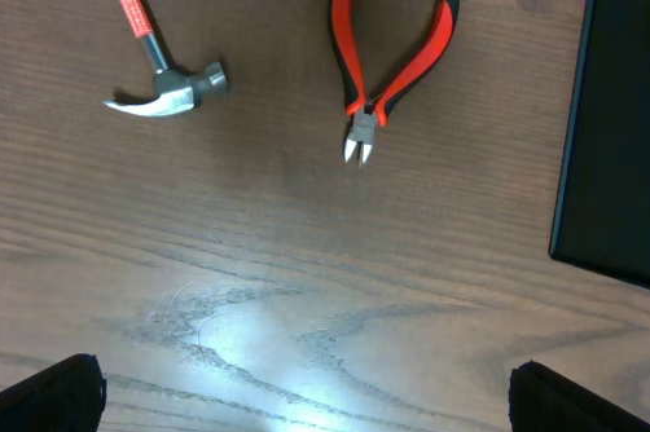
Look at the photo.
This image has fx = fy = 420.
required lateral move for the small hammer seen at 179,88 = Left.
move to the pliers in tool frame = Right 1 inch; up 1 inch; forward 7 inches.
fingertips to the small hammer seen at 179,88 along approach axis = 6 inches.
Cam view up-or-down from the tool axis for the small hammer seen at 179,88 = Up.
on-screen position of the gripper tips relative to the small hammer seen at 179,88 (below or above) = Below.
